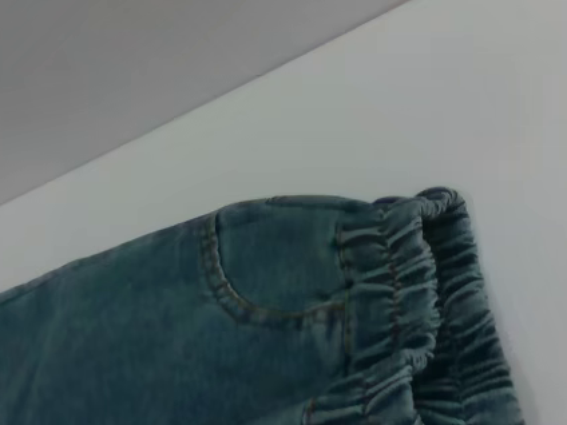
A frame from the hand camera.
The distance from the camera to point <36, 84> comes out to 45.2 centimetres.
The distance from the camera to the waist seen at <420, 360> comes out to 30.2 centimetres.
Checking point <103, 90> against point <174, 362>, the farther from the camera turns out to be point <103, 90>.
